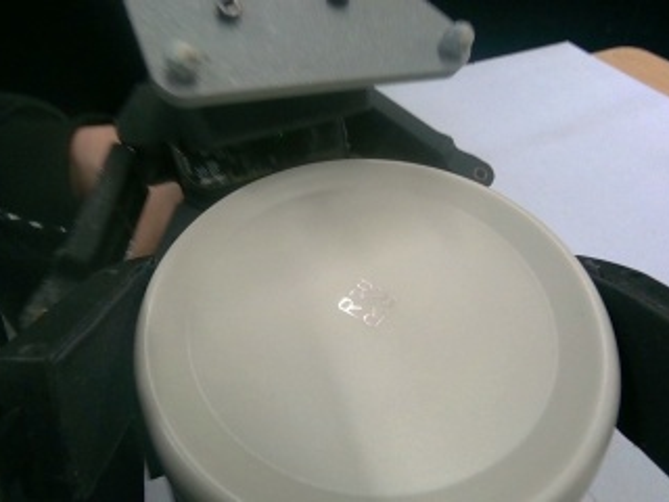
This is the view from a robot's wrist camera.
1. I want to know how far the lid at x=379, y=314 is from the camera.
7.8 centimeters
2. Who's closer to the camera, point x=216, y=195 or point x=251, y=327?
point x=251, y=327
3. Out of point x=588, y=260 and point x=333, y=415, which is closer in?
point x=333, y=415
4. Checking: how far is point x=555, y=358 from my camera right now?
7.3 centimeters
5. depth from camera for point x=279, y=377
7.1 centimeters
6. What is the direct line distance between the lid at x=379, y=314 and point x=588, y=260?
4.3 centimeters
7. the depth at point x=272, y=249?
8.4 centimeters
